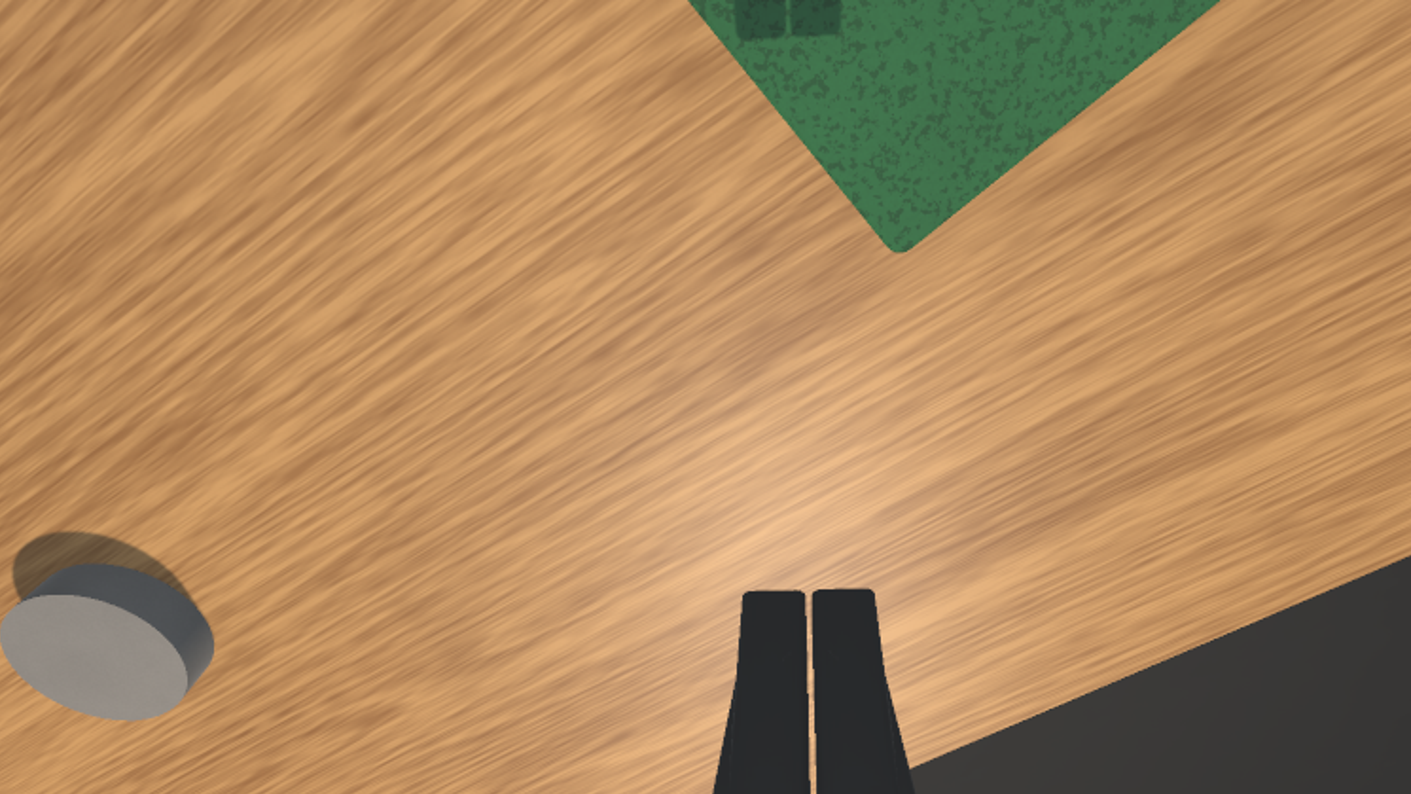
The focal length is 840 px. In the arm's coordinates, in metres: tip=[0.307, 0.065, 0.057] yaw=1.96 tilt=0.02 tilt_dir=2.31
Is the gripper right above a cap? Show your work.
Cap: at (108, 641)
Going straight down, the gripper lands at: (792, 319)
Offset right in the picture ≈ -0.204 m
Offset up in the picture ≈ -0.086 m
Picture right, in the arm's axes = (cos(yaw), sin(yaw)) = (cos(1.96), sin(1.96)) = (-0.379, 0.925)
Picture up, in the arm's axes = (-sin(yaw), cos(yaw)) = (-0.925, -0.379)
Move = offset right · picture right + offset up · picture up = -0.204 · (-0.379, 0.925) + (-0.086) · (-0.925, -0.379) = (0.157, -0.156) m
Target = tip + move = (0.307, 0.065) + (0.157, -0.156) = (0.464, -0.091) m
Distance to move = √(0.157² + (-0.156)²) = 0.221 m
Lined up (within 0.02 m)? 0.221 ≥ 0.02, so no
